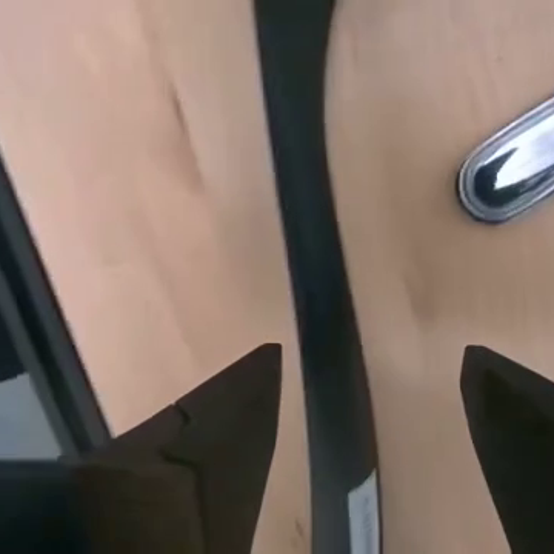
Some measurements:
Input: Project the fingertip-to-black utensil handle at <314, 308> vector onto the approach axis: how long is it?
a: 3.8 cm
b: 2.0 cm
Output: b
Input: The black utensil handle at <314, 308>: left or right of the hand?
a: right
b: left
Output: b
